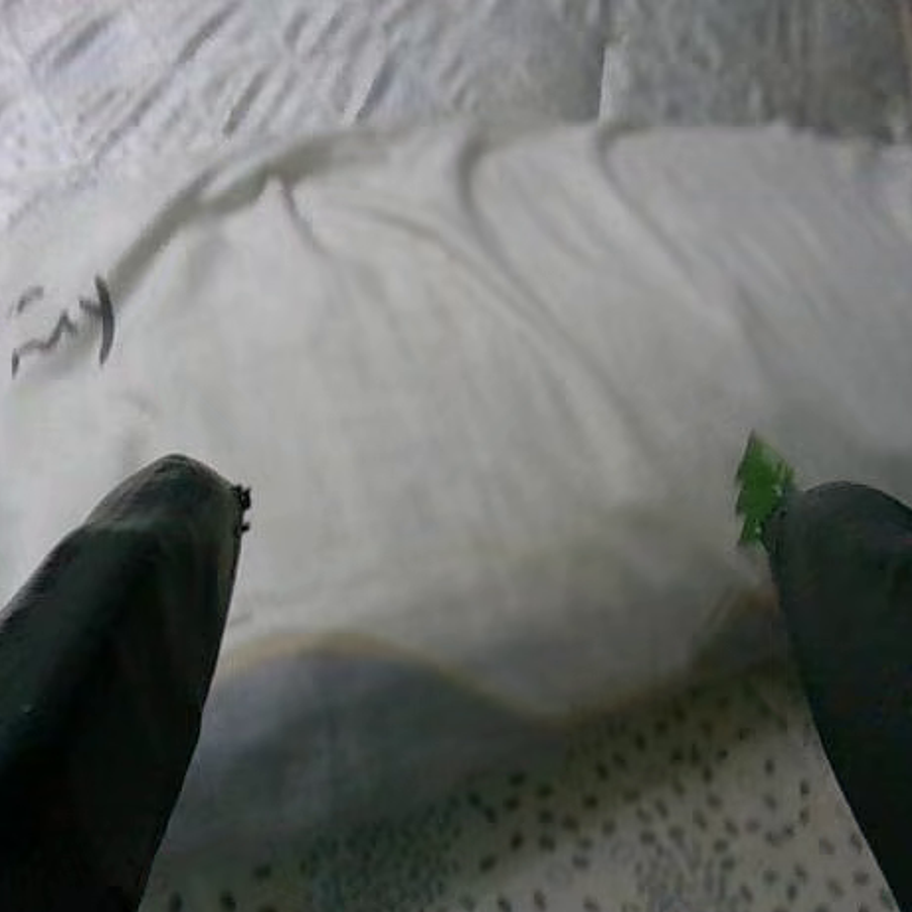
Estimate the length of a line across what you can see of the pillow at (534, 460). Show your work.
Actual size ≈ 27.9 cm
Edges: (445, 127), (602, 711)
Size in the image = √((602 − 445)² + (711 − 127)²) = 605 px
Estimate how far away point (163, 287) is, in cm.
31.4
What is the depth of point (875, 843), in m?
0.08
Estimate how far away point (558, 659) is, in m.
0.29
